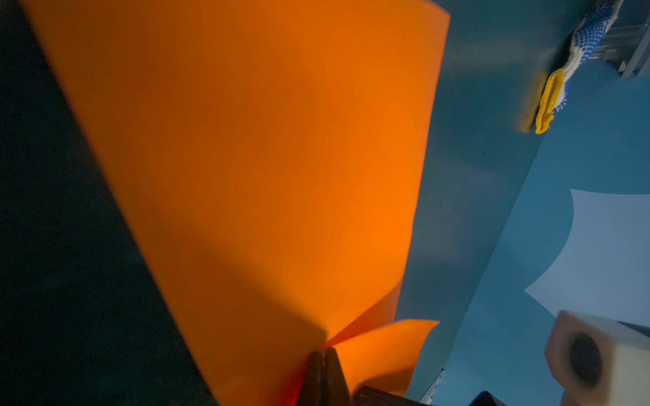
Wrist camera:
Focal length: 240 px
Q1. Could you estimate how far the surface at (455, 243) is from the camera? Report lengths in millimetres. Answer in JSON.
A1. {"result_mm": 208}

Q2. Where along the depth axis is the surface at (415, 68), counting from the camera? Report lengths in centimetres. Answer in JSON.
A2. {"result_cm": 7.8}

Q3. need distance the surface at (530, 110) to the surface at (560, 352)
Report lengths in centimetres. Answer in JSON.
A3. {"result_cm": 25.8}

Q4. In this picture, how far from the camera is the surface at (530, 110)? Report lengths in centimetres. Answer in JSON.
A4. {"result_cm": 26.9}

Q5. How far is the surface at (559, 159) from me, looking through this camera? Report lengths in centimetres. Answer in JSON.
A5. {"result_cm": 47.4}

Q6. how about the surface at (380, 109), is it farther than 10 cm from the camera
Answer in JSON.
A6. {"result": false}

